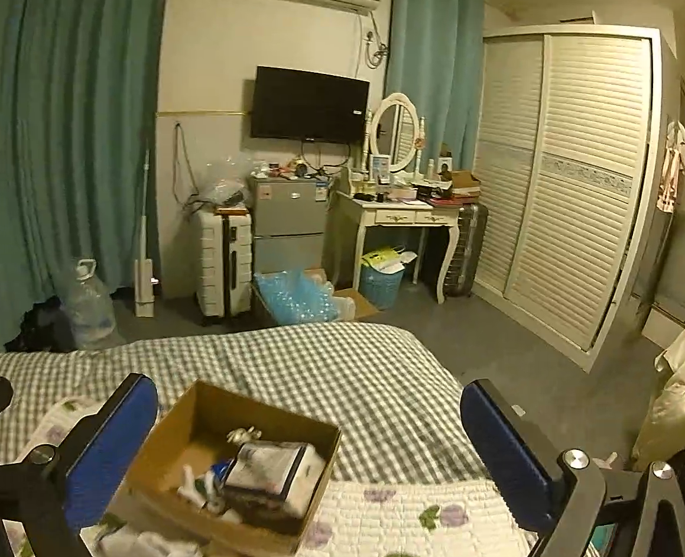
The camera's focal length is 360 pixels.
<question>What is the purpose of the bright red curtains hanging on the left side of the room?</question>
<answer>The curtains on the left are teal rather than bright red, and their purpose cannot be confirmed from the photo alone.</answer>
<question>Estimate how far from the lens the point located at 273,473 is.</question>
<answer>38 centimetres or so.</answer>
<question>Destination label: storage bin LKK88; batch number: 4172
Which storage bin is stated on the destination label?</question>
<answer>Storage bin LKK88</answer>
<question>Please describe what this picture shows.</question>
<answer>The picture shows a bedroom with an open box on a bed in the foreground, and a wall-mounted television, a small refrigerator, a dressing table and a large wardrobe behind it.</answer>
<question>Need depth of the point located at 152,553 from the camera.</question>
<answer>It's about 27 centimetres away.</answer>
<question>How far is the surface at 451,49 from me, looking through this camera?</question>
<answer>Looks like 218 centimetres.</answer>
